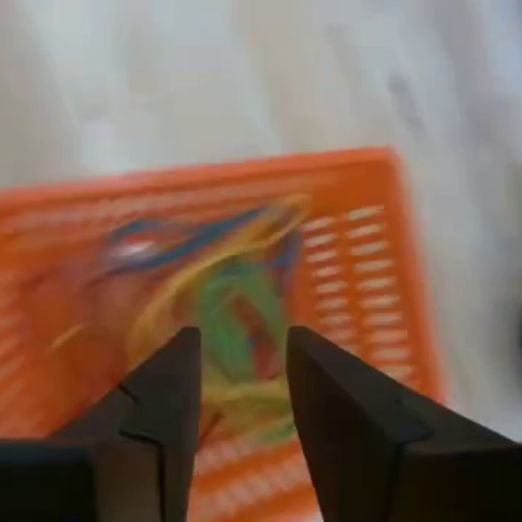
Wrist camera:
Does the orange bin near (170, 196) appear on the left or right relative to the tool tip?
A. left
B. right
A.

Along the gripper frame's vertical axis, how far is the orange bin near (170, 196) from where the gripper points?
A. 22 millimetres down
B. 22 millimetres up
B.

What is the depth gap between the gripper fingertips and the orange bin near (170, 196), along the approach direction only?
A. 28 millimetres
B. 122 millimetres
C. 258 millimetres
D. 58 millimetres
D.

